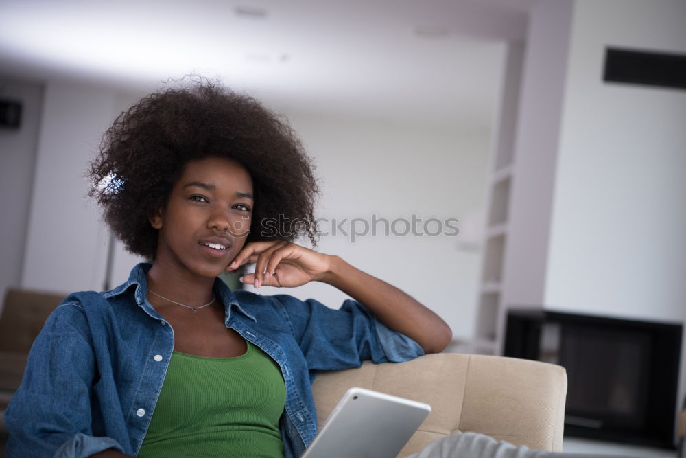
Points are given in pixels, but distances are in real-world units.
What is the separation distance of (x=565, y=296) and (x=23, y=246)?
18.8ft

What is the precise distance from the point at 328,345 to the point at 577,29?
290 cm

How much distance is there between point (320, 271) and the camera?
5.48 feet

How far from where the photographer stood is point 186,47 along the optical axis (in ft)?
19.7

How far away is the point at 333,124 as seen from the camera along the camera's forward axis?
776cm

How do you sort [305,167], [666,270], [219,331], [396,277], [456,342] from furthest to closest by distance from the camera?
[396,277], [456,342], [666,270], [305,167], [219,331]

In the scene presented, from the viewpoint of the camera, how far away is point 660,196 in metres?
3.82

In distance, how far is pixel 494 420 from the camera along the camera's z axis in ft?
4.91

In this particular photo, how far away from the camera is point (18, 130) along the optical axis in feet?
25.4

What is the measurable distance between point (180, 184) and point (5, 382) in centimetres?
209

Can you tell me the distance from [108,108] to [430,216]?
337 centimetres

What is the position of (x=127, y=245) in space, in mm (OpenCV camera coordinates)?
(-498, 38, 1796)

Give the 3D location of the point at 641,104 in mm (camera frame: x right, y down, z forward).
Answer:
(1494, -626, 3896)

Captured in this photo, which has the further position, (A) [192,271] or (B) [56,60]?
(B) [56,60]

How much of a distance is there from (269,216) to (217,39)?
4.23 metres

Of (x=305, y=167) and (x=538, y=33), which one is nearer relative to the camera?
(x=305, y=167)

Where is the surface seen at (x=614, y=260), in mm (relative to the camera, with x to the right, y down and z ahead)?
(1337, 155, 3820)

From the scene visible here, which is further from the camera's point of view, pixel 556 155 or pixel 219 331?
pixel 556 155

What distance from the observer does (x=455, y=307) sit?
24.7ft

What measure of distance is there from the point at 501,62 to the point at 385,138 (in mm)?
2247

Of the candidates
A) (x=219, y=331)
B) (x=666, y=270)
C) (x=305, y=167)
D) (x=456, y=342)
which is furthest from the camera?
(x=456, y=342)

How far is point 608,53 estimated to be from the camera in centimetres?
396

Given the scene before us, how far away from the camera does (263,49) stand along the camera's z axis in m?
5.91
